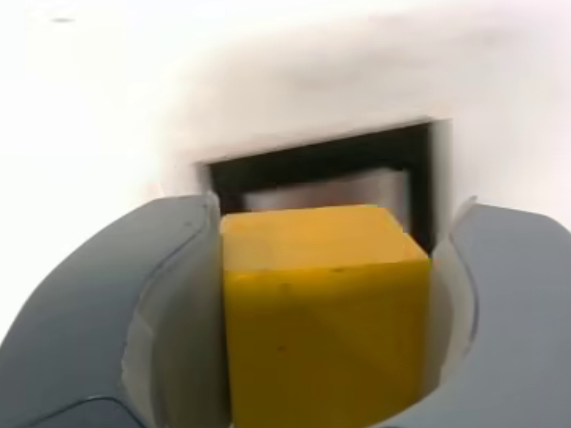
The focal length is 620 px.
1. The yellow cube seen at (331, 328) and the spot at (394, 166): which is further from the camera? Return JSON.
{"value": "spot at (394, 166)"}
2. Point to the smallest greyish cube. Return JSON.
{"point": null}
